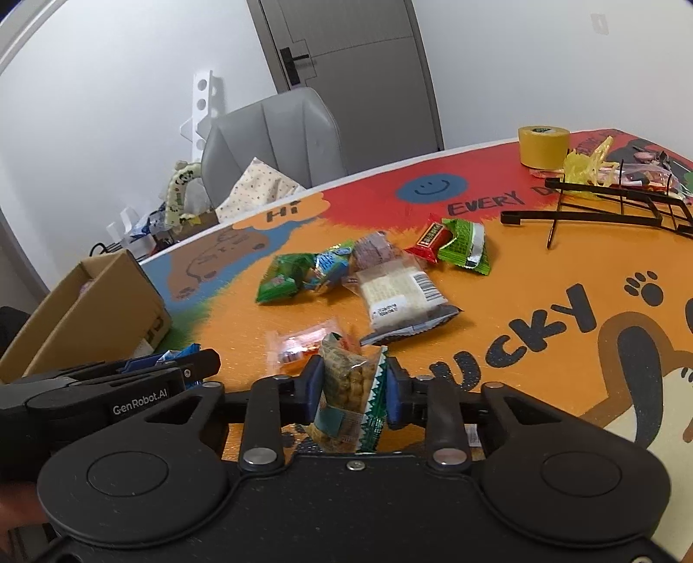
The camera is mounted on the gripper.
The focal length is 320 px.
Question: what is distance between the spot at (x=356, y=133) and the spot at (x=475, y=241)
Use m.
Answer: Close to 1.721 m.

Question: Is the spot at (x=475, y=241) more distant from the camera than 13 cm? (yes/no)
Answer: yes

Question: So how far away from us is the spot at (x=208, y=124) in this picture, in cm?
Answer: I'd say 149.1 cm.

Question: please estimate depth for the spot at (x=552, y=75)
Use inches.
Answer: Depth: 26.4 in.

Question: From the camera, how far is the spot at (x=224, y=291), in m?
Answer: 0.340 m, roughly.

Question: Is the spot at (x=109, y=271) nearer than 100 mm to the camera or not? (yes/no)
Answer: no

